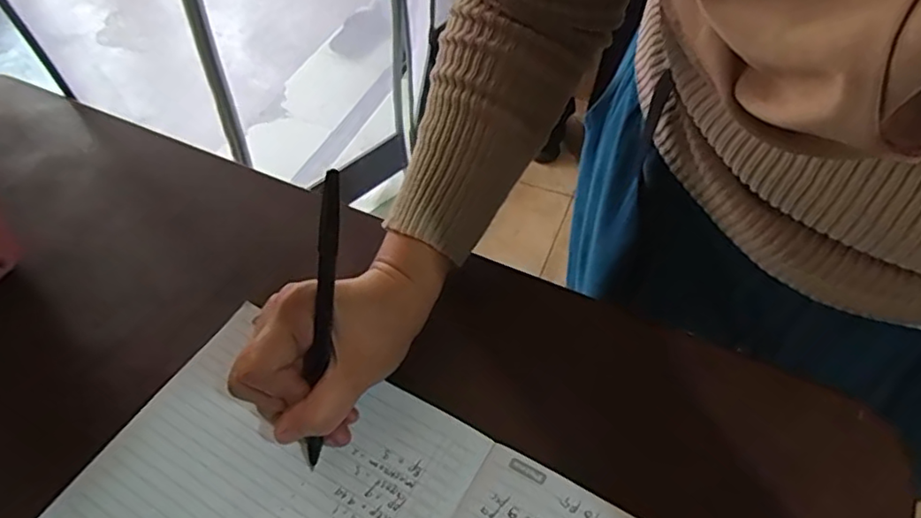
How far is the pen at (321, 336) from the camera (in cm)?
30.1
